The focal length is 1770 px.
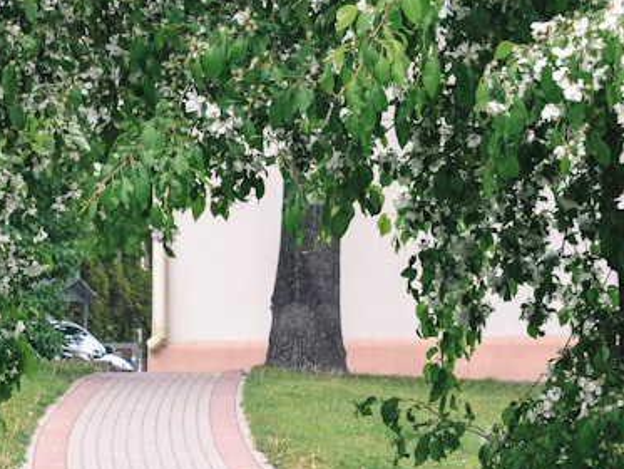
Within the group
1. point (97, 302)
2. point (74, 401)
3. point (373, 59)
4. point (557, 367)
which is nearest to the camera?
point (373, 59)

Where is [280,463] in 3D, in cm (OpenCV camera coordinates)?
(-32, 236, 1829)

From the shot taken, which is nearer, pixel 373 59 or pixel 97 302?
pixel 373 59

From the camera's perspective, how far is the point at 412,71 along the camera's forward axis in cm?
536

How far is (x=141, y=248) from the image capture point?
601 cm

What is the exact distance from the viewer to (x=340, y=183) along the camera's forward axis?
589 cm

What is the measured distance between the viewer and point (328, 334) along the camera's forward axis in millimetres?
27612

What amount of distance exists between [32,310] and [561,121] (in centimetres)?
229

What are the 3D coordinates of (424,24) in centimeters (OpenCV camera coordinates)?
(32, -60, 518)

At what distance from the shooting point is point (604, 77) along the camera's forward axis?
4.99 meters

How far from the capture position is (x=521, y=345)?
28250 mm

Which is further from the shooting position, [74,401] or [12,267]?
[74,401]

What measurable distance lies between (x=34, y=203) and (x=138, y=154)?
3.13 ft

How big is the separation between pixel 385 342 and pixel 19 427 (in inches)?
409

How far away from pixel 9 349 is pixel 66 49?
3.69 feet

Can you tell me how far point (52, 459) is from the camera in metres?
18.3

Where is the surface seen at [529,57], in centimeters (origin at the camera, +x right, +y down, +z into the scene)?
(60, -49, 507)

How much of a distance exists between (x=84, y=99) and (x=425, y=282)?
1.35 m

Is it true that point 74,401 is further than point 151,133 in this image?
Yes

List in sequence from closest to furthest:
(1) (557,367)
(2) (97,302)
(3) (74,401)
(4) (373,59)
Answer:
(4) (373,59), (1) (557,367), (3) (74,401), (2) (97,302)

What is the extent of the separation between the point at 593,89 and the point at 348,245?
2537 centimetres

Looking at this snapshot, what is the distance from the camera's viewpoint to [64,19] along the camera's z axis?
617cm

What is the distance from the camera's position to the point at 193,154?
18.3ft
